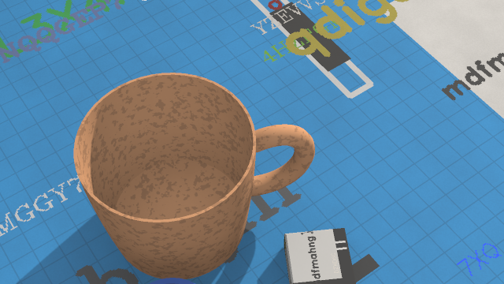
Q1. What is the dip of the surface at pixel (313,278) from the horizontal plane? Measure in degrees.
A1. 0 degrees

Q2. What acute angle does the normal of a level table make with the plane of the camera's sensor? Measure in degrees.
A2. 55 degrees

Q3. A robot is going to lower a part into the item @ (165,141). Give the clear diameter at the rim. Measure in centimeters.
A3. 7.7 centimeters

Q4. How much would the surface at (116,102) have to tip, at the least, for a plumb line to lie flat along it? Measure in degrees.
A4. 2 degrees

